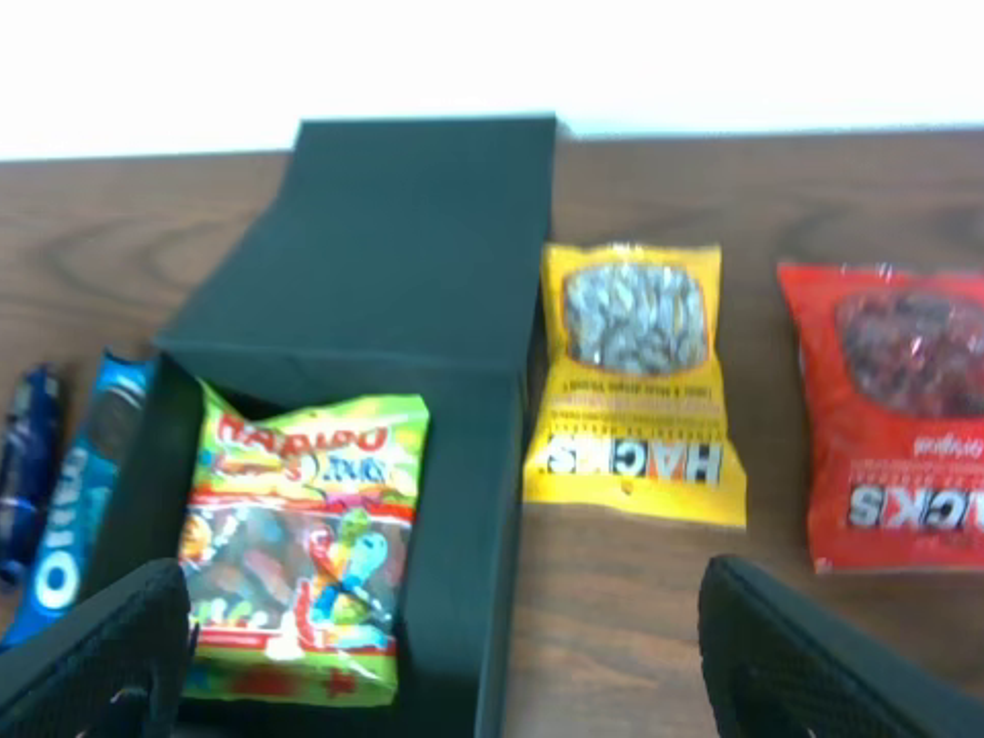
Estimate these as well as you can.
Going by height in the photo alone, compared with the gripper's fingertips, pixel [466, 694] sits lower.
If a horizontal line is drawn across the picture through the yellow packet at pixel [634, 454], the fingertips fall below it.
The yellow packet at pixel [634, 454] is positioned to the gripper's right.
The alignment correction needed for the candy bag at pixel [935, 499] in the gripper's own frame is 23.9 cm to the right and 11.8 cm down.
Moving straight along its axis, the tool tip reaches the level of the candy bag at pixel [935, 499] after 19.1 cm.
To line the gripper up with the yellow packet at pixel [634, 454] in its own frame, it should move 10.3 cm to the right and 11.6 cm down.
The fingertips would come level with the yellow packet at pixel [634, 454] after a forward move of 22.8 cm.
